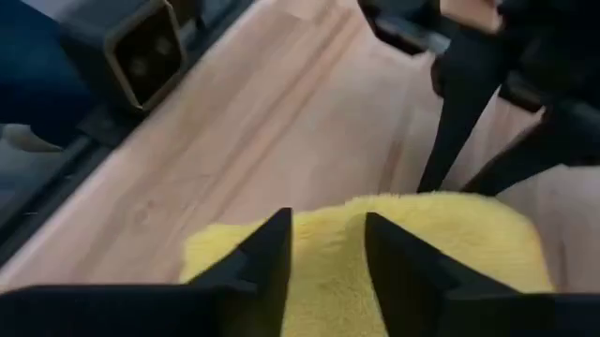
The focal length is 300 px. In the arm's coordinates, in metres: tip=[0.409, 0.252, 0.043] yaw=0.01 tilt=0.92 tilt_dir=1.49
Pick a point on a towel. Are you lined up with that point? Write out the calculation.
Towel: at (336, 266)
Going straight down, the gripper lands at: (323, 233)
Offset right in the image ≈ 0.006 m
Offset up in the image ≈ -0.011 m
Image right, in the arm's axes = (cos(yaw), sin(yaw)) = (cos(0.01), sin(0.01)) = (1.000, 0.010)
Image up, in the arm's axes = (-sin(yaw), cos(yaw)) = (-0.010, 1.000)
Move = offset right × image right + offset up × image up = 0.006 × (1.000, 0.010) + (-0.011) × (-0.010, 1.000) = (0.006, -0.011) m
New position = tip + move = (0.409, 0.252) + (0.006, -0.011) = (0.415, 0.241) m
Distance to move = √(0.006² + (-0.011)²) = 0.013 m
Lined up (within 0.02 m)? 0.013 < 0.02, so yes
